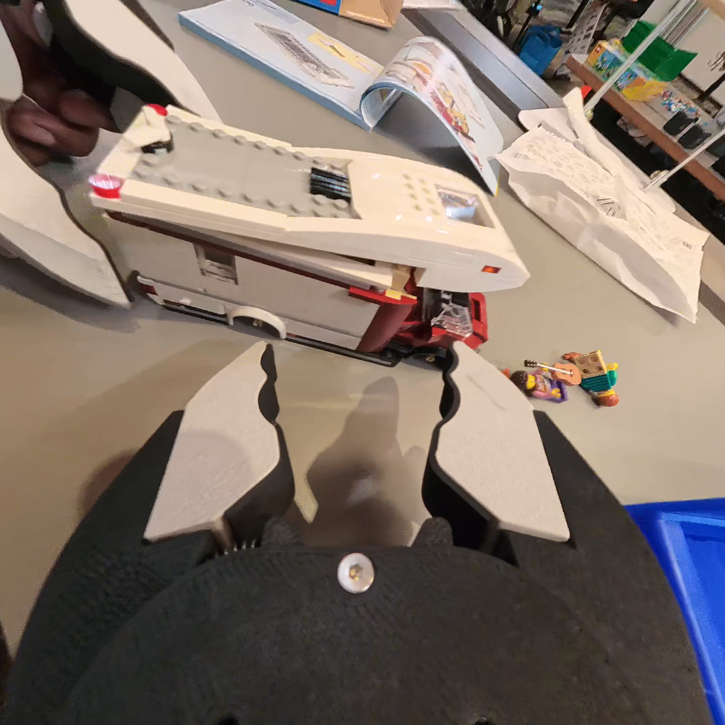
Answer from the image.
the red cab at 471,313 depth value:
156 millimetres.
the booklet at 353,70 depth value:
326 millimetres.
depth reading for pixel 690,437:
245 millimetres.
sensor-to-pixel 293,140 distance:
257 millimetres.
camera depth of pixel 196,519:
62 millimetres.
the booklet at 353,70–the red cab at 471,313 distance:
340 millimetres.
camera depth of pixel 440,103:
280 millimetres.
